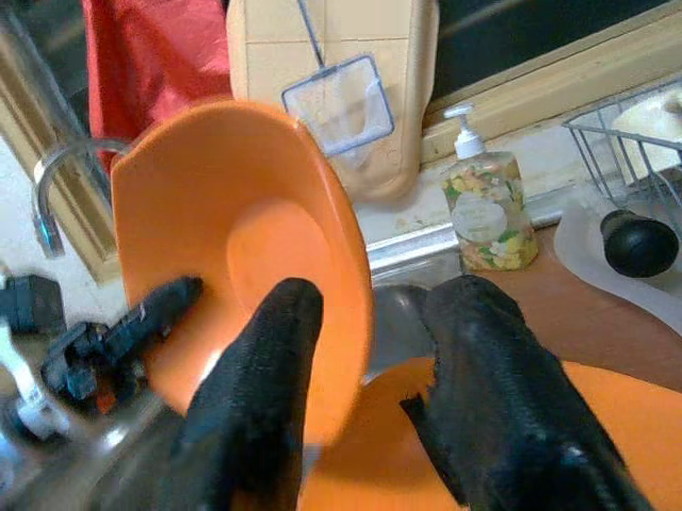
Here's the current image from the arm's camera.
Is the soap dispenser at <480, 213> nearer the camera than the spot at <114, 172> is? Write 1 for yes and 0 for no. 0
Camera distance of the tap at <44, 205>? 54.0 centimeters
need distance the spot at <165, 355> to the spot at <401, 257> 36.6 centimeters
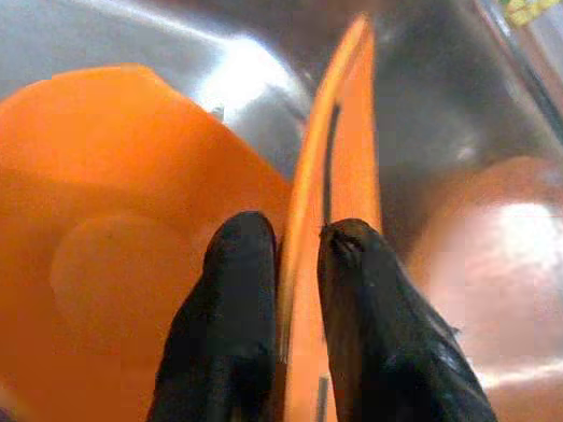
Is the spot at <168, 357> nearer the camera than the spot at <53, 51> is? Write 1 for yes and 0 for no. 1
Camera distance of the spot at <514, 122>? 25.6 centimeters
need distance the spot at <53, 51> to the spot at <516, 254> 28.0 centimeters
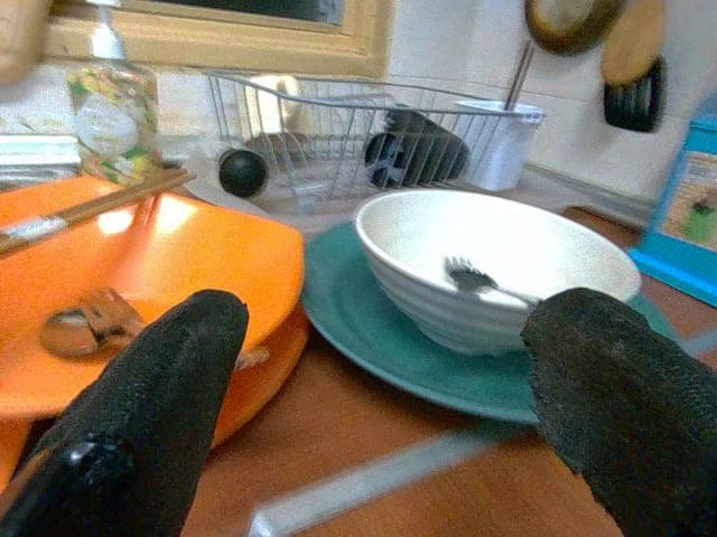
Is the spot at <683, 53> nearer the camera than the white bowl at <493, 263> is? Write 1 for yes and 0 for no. 0
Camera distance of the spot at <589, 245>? 28.7 centimeters
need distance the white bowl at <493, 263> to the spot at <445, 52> 55.2 centimeters
